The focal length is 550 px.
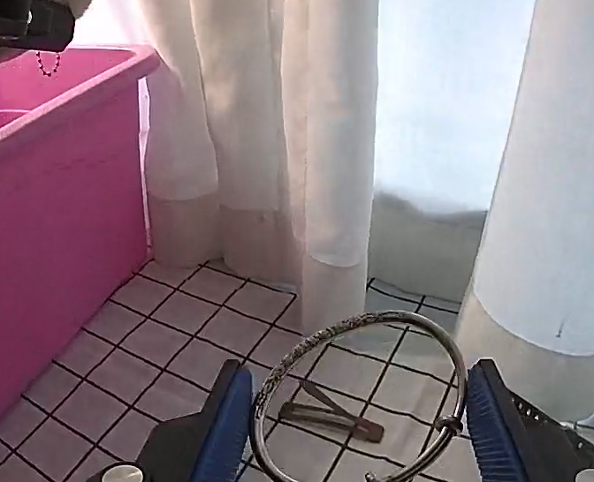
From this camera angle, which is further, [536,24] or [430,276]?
[430,276]

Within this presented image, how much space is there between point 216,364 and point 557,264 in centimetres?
23.7

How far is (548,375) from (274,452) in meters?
0.173

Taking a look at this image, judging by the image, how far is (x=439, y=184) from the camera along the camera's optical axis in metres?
0.380

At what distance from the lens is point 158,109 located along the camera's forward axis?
1.306ft

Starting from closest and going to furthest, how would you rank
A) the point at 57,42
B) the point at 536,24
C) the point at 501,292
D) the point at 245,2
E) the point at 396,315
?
the point at 57,42, the point at 536,24, the point at 501,292, the point at 245,2, the point at 396,315

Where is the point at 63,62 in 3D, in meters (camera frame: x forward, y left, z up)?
(0.429, 0.208, 0.155)

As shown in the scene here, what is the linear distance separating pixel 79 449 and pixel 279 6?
0.309 m

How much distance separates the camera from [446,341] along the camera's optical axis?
0.368 m

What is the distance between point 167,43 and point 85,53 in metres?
0.098

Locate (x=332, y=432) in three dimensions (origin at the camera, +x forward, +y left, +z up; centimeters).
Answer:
(32.5, -2.1, -11.9)

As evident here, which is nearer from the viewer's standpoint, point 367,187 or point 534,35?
point 534,35

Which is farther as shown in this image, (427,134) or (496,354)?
(427,134)

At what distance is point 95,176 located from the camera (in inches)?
14.50

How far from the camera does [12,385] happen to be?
1.095ft

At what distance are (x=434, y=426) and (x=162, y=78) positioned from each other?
310mm

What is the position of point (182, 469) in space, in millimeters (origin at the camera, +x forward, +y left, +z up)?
(79, 19, -35)

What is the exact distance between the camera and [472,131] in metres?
0.348

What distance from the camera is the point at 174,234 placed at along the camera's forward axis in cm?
45.3

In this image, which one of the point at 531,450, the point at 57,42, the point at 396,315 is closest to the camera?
the point at 531,450

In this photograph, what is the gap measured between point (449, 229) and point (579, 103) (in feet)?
0.600

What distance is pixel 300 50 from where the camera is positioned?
307mm

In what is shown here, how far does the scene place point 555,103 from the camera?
0.760ft
